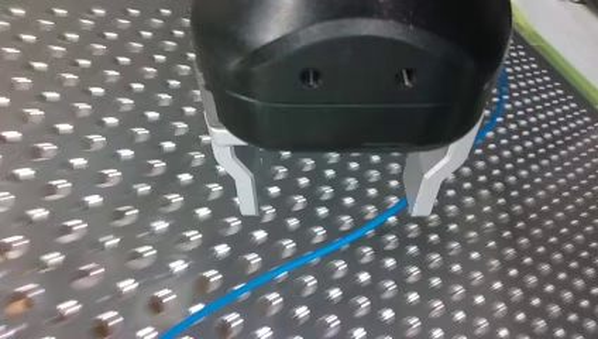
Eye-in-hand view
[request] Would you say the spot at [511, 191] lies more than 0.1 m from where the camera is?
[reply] Yes.
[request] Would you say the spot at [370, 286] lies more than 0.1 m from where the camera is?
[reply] Yes.
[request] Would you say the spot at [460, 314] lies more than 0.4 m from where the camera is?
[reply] No.
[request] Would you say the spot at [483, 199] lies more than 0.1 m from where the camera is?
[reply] Yes.
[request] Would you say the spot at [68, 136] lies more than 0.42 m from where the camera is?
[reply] No.
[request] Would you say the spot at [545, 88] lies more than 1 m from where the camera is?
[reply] No.
